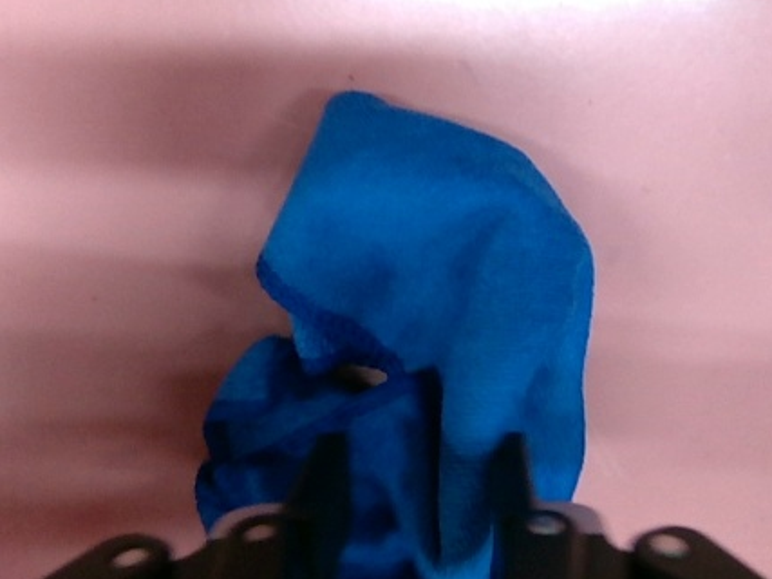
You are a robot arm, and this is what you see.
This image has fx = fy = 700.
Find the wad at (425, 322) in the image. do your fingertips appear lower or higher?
Lower
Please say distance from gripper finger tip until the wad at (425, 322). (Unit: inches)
Approx. 1.4in
